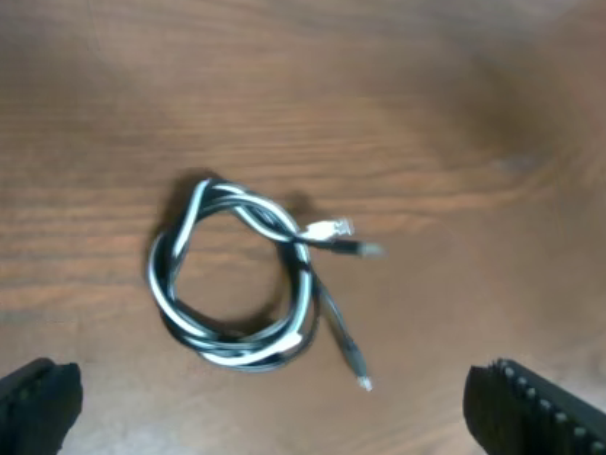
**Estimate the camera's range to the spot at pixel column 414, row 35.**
The spot at pixel column 414, row 35 has a depth from the camera of 49.9 centimetres.

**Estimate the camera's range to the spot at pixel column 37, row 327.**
The spot at pixel column 37, row 327 has a depth from the camera of 26.8 centimetres.

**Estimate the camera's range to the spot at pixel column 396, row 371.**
The spot at pixel column 396, row 371 has a depth from the camera of 39.5 centimetres.

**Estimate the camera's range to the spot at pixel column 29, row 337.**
The spot at pixel column 29, row 337 has a depth from the camera of 26.4 centimetres.

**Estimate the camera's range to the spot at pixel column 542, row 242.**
The spot at pixel column 542, row 242 has a depth from the camera of 53.4 centimetres.

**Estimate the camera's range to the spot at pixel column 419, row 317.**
The spot at pixel column 419, row 317 has a depth from the camera of 42.0 centimetres.

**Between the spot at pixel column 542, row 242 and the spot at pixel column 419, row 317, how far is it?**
The vector from the spot at pixel column 419, row 317 to the spot at pixel column 542, row 242 has a length of 20.8 centimetres.

